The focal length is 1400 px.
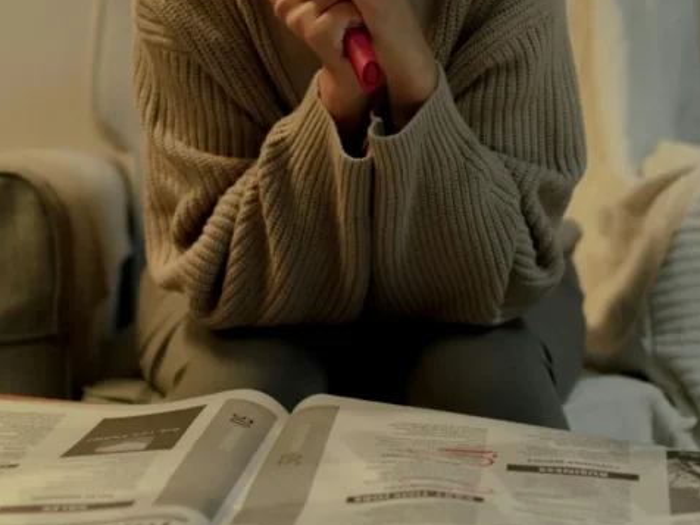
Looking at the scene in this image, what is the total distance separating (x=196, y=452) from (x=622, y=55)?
99 cm

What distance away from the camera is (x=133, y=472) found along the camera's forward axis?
76 cm

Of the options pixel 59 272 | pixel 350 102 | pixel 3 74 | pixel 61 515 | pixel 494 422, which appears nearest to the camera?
pixel 61 515

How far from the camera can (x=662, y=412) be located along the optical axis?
129 cm

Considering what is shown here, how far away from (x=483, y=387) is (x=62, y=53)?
113 centimetres

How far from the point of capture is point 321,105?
3.35 feet

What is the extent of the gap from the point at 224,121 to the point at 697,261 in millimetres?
472

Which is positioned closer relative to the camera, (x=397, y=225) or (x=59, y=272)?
(x=397, y=225)

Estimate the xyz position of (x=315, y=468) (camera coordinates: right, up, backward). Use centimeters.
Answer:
(-2, -11, -77)

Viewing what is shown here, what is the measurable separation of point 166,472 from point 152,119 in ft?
1.69

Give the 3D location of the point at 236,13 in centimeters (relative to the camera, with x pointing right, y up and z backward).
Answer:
(-9, 20, -115)

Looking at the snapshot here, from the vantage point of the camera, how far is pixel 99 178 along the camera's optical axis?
1486 millimetres

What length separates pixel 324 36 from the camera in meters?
0.99

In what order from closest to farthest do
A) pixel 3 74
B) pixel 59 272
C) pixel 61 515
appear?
pixel 61 515
pixel 59 272
pixel 3 74

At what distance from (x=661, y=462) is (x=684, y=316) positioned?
1.75 ft

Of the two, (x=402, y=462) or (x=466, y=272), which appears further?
(x=466, y=272)

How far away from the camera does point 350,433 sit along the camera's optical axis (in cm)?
83

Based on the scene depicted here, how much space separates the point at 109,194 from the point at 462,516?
87cm

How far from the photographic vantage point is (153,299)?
1315 mm

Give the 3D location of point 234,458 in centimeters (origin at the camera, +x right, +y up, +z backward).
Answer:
(-6, -11, -78)

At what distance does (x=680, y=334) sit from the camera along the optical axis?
1.31 meters

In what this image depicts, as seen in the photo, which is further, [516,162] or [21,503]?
[516,162]

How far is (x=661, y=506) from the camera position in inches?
28.9
